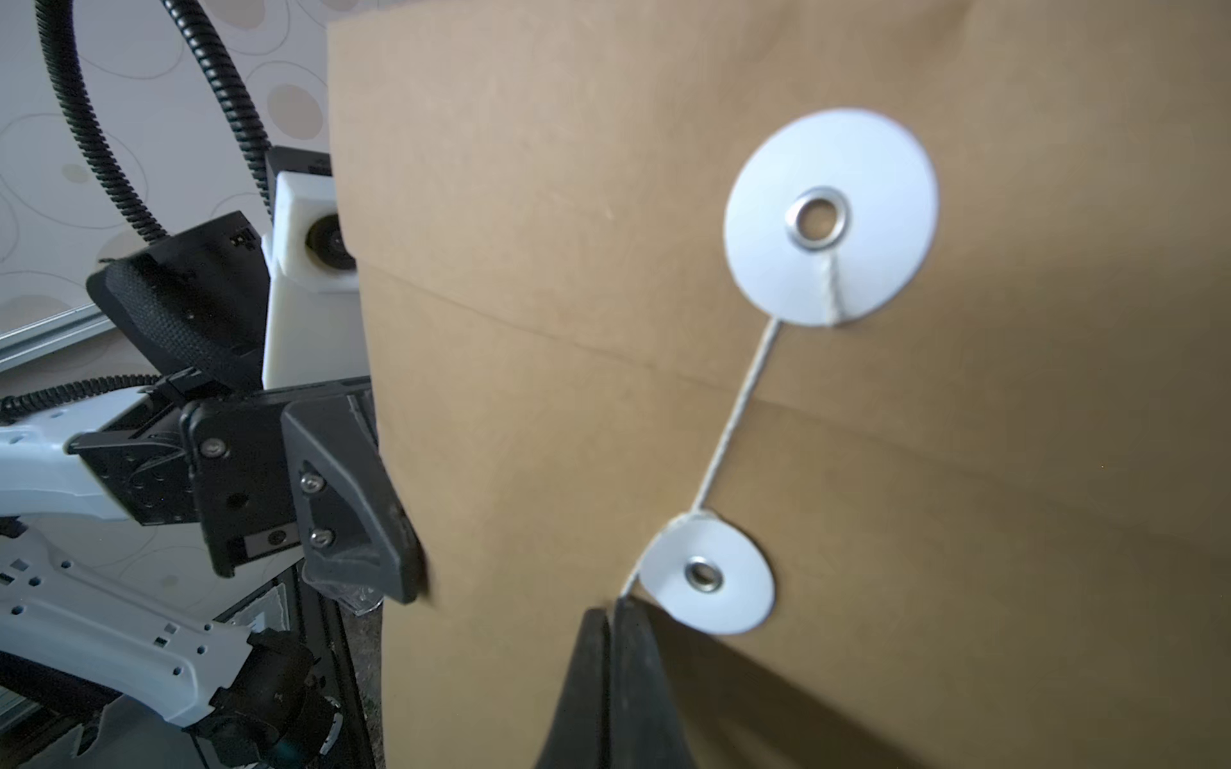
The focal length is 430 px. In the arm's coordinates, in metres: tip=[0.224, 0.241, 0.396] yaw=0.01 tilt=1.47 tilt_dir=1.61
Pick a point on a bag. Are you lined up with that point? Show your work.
Bag: at (533, 333)
Where the gripper would land if lowered straight down: (616, 627)
Error right in the picture ≈ -0.002 m
Error up in the picture ≈ 0.018 m
Picture right, in the arm's axes = (cos(yaw), sin(yaw)) = (cos(0.01), sin(0.01)) = (1.000, 0.010)
Picture up, in the arm's axes = (-sin(yaw), cos(yaw)) = (-0.010, 1.000)
Move = error right × picture right + error up × picture up = -0.002 × (1.000, 0.010) + 0.018 × (-0.010, 1.000) = (-0.002, 0.018) m
Target = tip + move = (0.224, 0.241) + (-0.002, 0.018) = (0.222, 0.259) m
Length of the move = √((-0.002)² + 0.018²) = 0.018 m
Lined up (within 0.02 m)? 0.018 < 0.02, so yes
